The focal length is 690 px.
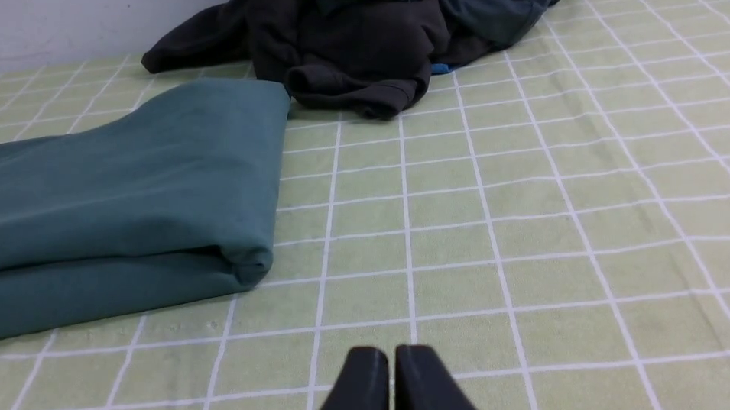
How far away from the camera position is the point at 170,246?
0.37 m

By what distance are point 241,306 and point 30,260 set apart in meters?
0.12

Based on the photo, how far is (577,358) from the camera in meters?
0.32

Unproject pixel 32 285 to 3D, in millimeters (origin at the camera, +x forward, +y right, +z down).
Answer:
(377, -180, 44)

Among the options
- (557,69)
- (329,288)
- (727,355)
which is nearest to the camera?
(727,355)

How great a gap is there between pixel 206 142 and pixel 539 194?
0.702 feet

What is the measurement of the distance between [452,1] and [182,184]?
0.949 ft

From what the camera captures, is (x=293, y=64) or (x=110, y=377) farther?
(x=293, y=64)

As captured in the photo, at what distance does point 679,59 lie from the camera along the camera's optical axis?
555 mm

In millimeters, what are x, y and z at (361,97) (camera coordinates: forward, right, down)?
(539, -3, -84)

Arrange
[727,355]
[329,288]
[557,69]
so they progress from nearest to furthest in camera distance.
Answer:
[727,355] → [329,288] → [557,69]

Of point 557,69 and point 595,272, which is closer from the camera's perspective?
point 595,272

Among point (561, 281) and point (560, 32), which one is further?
point (560, 32)

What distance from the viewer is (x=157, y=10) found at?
0.73 meters

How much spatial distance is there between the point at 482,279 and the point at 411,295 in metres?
0.04

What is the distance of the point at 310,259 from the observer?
411 millimetres

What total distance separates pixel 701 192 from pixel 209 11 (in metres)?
0.49

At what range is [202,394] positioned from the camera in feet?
1.10

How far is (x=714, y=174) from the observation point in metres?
0.42

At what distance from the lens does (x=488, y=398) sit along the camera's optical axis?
1.012 feet

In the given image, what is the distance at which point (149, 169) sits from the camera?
1.449 feet

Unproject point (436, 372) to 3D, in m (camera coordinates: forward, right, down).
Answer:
(0.103, 0.011, 0.025)

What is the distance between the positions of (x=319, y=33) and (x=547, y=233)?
29.4cm
